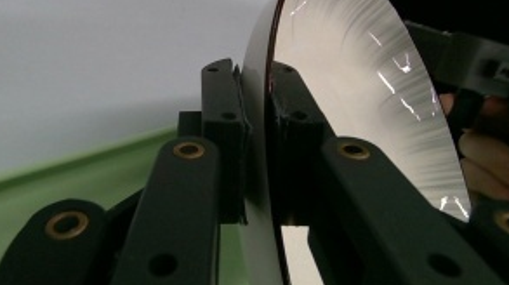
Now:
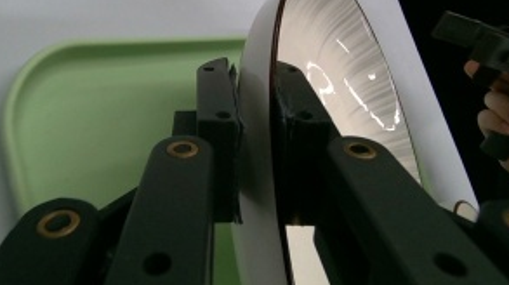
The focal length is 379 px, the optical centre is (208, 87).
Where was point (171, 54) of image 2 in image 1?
[45, 174]
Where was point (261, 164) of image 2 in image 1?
on the gripper
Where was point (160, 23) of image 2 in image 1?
[38, 125]
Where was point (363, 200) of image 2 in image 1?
on the gripper
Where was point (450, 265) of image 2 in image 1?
on the gripper
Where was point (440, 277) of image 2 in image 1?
on the gripper
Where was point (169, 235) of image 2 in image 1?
on the gripper
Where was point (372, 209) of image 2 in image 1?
on the gripper
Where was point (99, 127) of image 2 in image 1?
out of view
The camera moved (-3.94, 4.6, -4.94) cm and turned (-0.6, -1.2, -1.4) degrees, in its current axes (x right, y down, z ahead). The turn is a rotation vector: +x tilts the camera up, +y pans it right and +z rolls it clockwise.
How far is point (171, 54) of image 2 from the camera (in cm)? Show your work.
Same point in image 1: (45, 174)
Lens distortion: small
Corrected for the turn = (45, 174) rotated by (0.6, 1.2, 1.4) degrees = (53, 165)
Shift in x = 53 - 171 = -118 px
Pixels from centre = 53 - 208 = -155 px
Depth = (focal length * move right - pixels from centre * move ahead) / shift = (379 * (-3.94) - (-155) * (-4.94)) / (-118) = (-1493.26 - 765.7) / (-118) = -2258.96 / (-118) = 19.1 cm
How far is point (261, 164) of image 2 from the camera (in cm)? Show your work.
Same point in image 1: it moves with the camera, so can't triangulate
Depth by eye: about 8.3 cm
